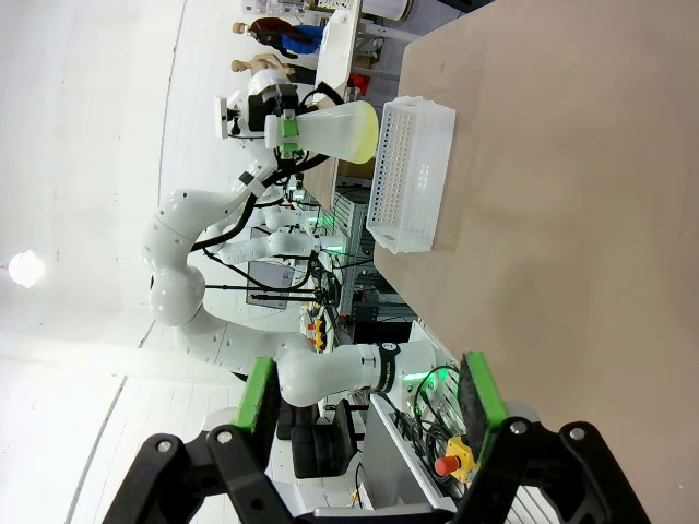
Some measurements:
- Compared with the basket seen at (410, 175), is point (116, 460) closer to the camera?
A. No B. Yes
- A.
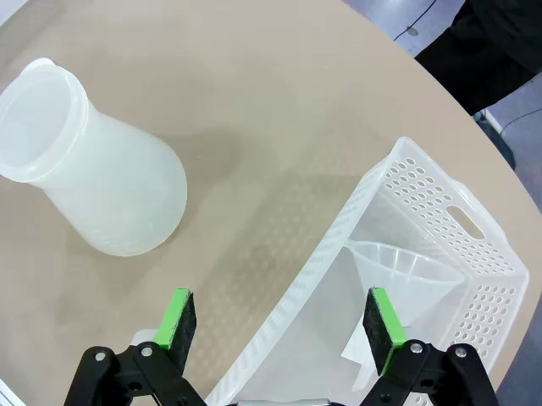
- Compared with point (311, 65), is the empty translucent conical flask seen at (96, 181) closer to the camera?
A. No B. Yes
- B.
